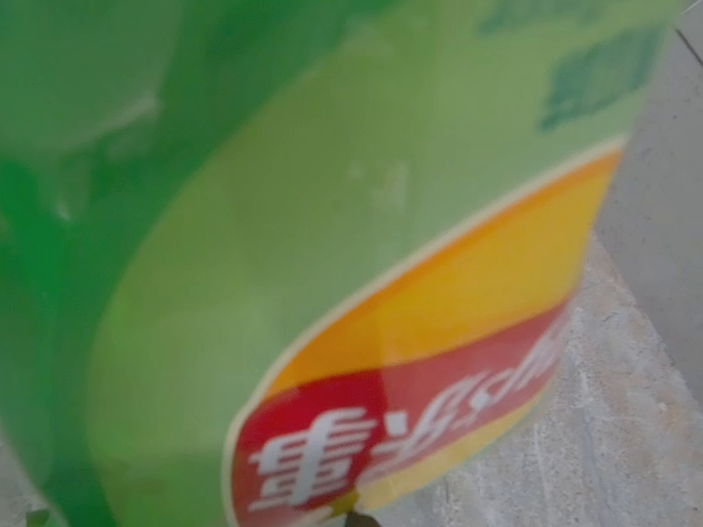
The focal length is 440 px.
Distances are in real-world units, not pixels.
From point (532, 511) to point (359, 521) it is 123 mm.
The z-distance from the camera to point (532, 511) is 188 mm.
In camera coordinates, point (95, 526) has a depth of 62 mm.
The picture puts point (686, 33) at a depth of 260 mm.
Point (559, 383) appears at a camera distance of 217 mm.
